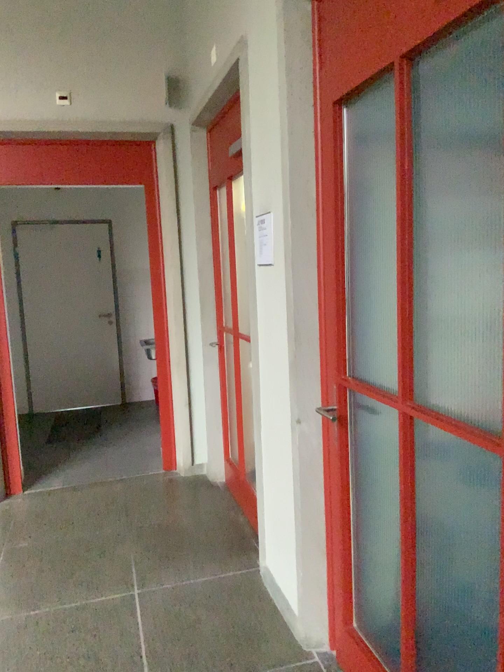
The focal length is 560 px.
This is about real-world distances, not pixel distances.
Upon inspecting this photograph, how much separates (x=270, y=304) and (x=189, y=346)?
1.76 metres

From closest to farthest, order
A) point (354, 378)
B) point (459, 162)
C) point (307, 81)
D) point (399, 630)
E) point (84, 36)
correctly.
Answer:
point (459, 162) < point (399, 630) < point (307, 81) < point (354, 378) < point (84, 36)

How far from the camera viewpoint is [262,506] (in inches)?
103

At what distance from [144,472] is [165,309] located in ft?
3.93

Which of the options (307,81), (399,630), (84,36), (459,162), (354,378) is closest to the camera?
(459,162)

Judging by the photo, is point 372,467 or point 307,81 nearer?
point 307,81

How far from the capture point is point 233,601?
247cm

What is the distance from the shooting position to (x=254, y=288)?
2551mm

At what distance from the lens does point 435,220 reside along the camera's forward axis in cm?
135

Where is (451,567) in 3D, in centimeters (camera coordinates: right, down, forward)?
(49, 59, 137)

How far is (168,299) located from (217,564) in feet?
6.18

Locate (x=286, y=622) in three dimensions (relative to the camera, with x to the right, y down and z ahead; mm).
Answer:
(146, 1216, 2309)

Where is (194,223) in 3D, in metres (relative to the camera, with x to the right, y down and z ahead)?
(-0.39, -0.73, 3.84)

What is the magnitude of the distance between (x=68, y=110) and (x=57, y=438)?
8.70 ft

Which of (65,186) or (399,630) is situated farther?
(65,186)

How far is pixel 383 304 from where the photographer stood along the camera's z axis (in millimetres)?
2020

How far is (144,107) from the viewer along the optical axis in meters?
3.73

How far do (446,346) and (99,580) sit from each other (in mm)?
2134

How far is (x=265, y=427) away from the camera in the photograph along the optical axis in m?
2.48

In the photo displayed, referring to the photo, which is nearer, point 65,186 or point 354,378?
point 354,378

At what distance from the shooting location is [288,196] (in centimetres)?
204

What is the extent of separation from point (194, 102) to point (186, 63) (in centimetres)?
51

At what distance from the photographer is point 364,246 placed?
6.70 feet
